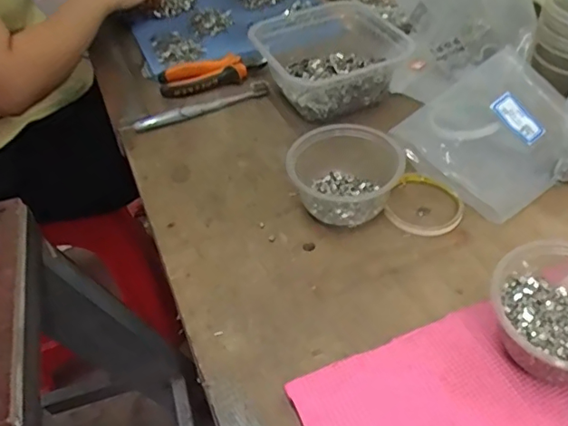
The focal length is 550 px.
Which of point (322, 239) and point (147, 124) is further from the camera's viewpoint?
point (147, 124)

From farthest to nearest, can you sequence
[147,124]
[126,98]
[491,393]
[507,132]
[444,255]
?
[126,98], [147,124], [507,132], [444,255], [491,393]

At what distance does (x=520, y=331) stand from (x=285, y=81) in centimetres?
41.0

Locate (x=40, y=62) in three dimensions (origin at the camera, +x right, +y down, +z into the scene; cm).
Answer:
(-34.3, -21.2, 78.7)

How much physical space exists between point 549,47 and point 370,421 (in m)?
0.519

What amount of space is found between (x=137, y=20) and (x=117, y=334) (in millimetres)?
496

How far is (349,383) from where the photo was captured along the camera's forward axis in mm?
428

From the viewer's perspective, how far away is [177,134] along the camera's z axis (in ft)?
2.243

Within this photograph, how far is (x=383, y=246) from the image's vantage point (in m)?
0.535

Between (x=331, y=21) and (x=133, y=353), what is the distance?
2.014ft

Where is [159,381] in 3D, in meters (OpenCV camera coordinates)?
(-0.227, 0.309, 1.009)

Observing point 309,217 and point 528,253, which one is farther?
point 309,217

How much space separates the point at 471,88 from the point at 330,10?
0.224 m

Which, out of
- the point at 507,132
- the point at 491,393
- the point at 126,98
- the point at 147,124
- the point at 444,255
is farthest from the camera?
the point at 126,98

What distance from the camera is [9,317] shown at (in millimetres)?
562

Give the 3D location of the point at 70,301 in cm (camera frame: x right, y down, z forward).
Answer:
(-30.5, 12.6, 79.1)

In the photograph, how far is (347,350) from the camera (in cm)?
46.5

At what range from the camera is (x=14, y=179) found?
87.6 cm

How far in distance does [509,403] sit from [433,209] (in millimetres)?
219

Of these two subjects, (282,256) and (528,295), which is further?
(282,256)

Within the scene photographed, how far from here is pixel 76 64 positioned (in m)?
0.842

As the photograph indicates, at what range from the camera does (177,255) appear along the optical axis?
0.539 meters

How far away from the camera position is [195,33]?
2.670 ft
